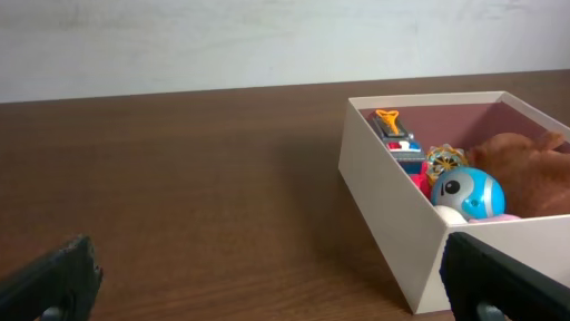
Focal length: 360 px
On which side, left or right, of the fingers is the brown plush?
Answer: Right
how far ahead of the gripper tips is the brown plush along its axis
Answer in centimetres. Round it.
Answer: 18 centimeters
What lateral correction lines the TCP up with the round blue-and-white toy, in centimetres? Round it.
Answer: Right 16 centimeters
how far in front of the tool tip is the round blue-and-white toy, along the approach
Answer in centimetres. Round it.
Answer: 17 centimeters
